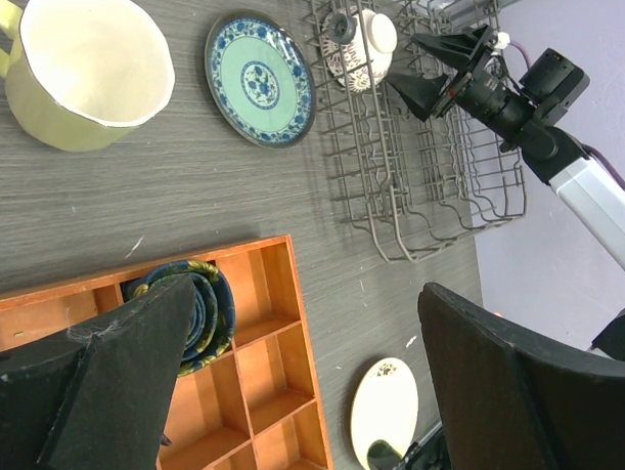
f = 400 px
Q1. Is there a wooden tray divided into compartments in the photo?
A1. Yes, there is a wooden tray with compartments.

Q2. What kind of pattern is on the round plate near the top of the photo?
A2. A blue floral pattern

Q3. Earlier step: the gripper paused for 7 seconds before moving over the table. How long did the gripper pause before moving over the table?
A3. It paused for 7 seconds.

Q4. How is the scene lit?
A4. Brightly and fairly evenly

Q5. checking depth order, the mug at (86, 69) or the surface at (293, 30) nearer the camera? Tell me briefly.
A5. The mug at (86, 69).

